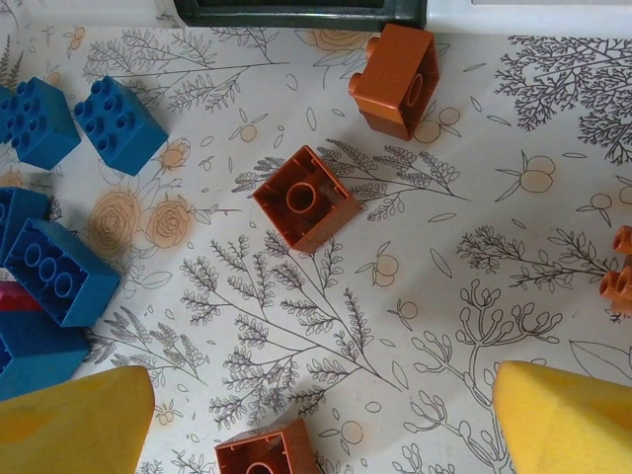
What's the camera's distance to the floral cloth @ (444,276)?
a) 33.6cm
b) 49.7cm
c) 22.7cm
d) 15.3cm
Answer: d) 15.3cm
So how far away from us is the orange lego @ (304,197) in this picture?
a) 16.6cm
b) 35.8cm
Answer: a) 16.6cm
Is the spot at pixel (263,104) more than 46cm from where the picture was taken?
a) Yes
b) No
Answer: b) No
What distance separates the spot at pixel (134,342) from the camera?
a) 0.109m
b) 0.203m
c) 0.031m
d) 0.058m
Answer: b) 0.203m
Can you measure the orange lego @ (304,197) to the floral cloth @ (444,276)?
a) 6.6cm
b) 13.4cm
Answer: a) 6.6cm
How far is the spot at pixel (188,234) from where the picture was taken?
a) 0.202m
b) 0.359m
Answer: a) 0.202m
